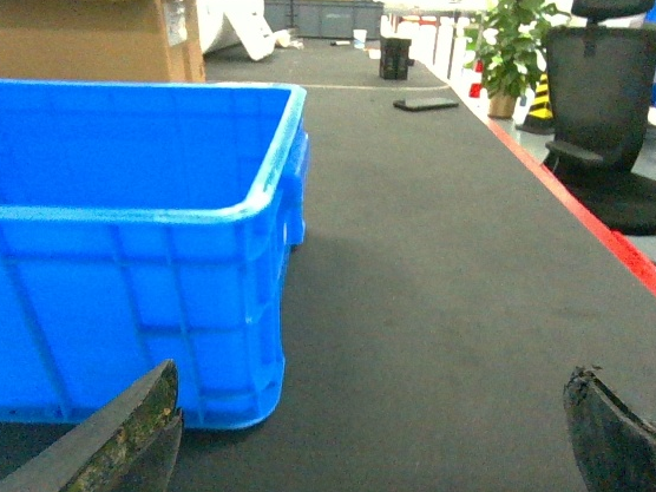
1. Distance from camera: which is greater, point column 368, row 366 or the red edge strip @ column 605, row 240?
The red edge strip @ column 605, row 240
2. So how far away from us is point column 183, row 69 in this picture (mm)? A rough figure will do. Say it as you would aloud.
One thousand one hundred eighty-six millimetres
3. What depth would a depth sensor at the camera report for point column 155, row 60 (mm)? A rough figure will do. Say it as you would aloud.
One thousand ninety-three millimetres
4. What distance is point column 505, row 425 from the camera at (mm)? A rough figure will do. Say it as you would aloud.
Three hundred twenty-nine millimetres
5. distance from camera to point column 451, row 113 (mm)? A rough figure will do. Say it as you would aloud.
One thousand one hundred forty-five millimetres
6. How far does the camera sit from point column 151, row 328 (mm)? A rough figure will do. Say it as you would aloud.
Two hundred seventy-five millimetres
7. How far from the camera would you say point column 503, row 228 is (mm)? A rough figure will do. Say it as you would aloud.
Six hundred twenty millimetres
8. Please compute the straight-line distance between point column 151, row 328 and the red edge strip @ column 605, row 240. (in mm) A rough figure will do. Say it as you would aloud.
Five hundred fifty-four millimetres
